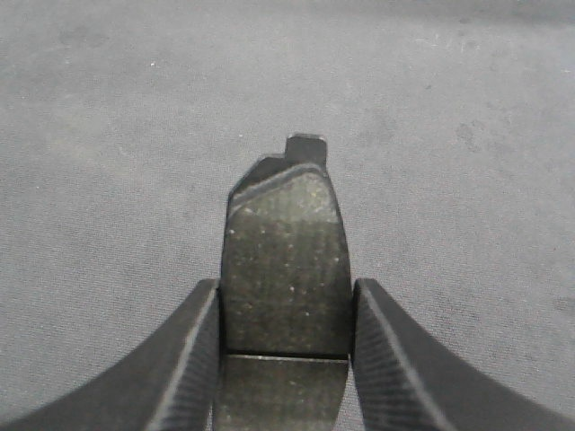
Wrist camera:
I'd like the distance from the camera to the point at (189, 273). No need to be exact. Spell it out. Forty-five centimetres
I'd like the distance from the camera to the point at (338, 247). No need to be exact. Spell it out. Twelve centimetres
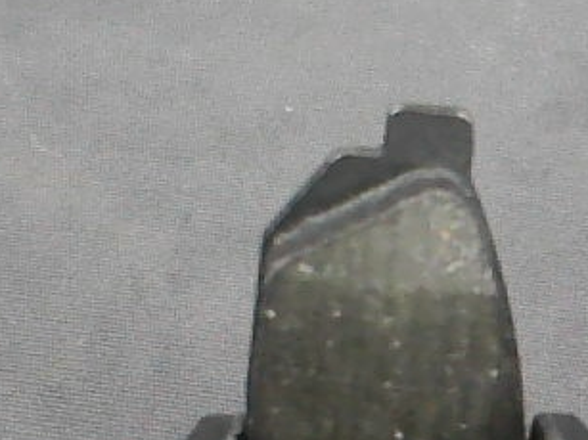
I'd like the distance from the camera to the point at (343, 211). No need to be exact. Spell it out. Twelve centimetres
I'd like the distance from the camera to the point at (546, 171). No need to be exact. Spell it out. Fifty centimetres
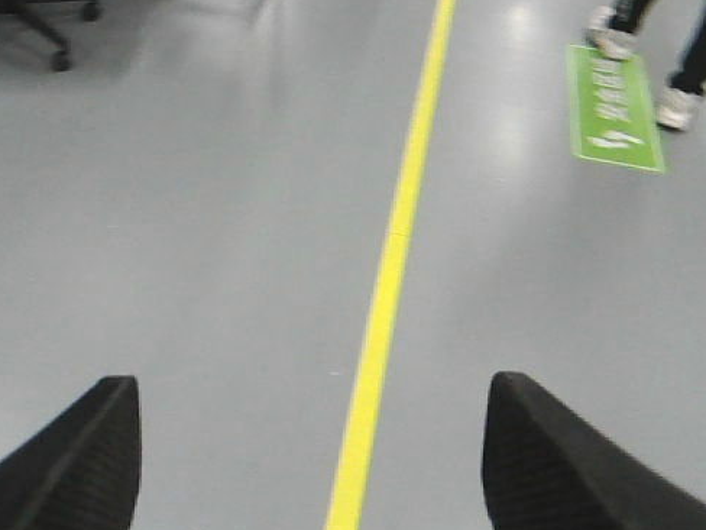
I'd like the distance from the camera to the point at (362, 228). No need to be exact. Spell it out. One hundred eighty-five centimetres
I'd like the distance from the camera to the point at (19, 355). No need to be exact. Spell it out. One hundred forty-six centimetres
